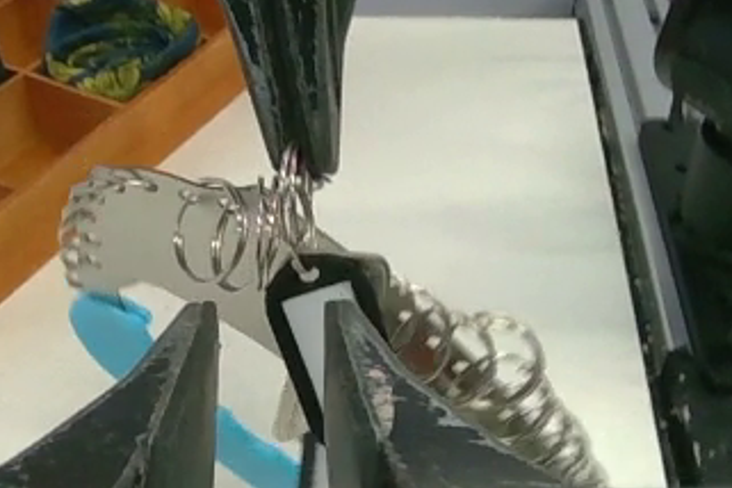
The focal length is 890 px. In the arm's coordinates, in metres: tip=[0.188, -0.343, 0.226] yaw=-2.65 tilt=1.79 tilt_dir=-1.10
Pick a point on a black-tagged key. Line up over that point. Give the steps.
Black-tagged key: pixel (297, 297)
Where the gripper would land: below the image
Error right in the image: about 0.003 m
Error up in the image: about 0.021 m
Image right, in the arm's axes = (cos(yaw), sin(yaw)) = (cos(-2.65), sin(-2.65)) = (-0.882, -0.472)
Image up, in the arm's axes = (-sin(yaw), cos(yaw)) = (0.472, -0.882)
Move = error right * image right + error up * image up = 0.003 * (-0.882, -0.472) + 0.021 * (0.472, -0.882) = (0.007, -0.020) m
Goal = tip + move = (0.188, -0.343) + (0.007, -0.020) = (0.195, -0.363) m
Distance to move = sqrt(0.007^2 + (-0.020)^2) = 0.021 m
Lined up before moving (within 0.02 m)? 0.021 >= 0.02, so no
